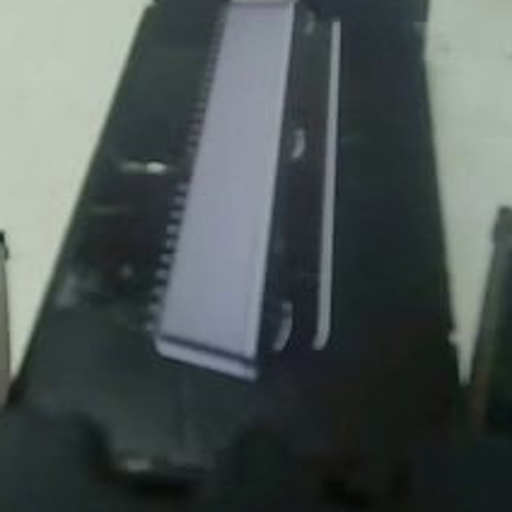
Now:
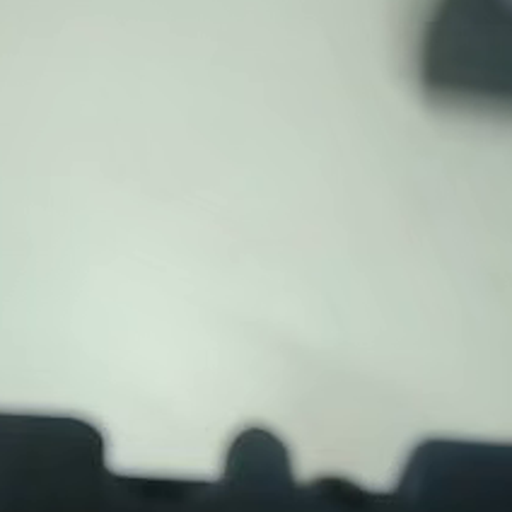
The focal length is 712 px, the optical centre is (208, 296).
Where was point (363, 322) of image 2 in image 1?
out of view
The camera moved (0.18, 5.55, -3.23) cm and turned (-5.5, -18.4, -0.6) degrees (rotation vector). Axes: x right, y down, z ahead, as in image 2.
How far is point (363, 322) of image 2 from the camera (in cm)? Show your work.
Match in image 1: out of view, so can't triangulate
Depth by eye ≈ 16.4 cm
